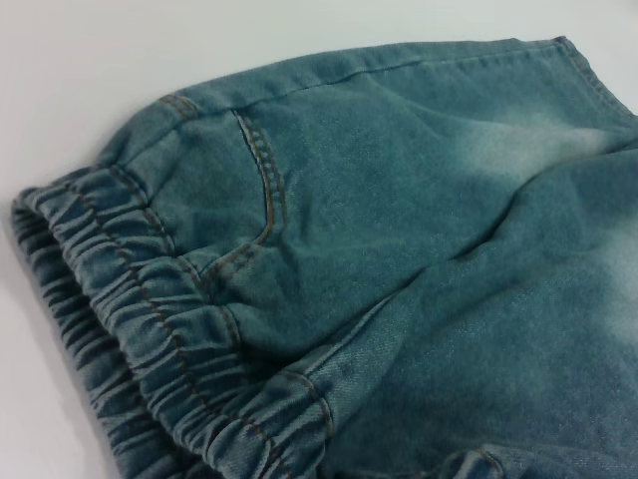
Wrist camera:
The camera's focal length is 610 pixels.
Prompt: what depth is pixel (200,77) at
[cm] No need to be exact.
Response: 29 centimeters

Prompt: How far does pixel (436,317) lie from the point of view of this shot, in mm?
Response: 258 millimeters

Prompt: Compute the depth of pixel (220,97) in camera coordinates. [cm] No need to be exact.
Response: 27 centimeters

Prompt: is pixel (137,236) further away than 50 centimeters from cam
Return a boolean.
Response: false

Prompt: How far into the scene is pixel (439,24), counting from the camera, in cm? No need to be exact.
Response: 44 centimeters

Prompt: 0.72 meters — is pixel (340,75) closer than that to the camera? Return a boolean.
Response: true

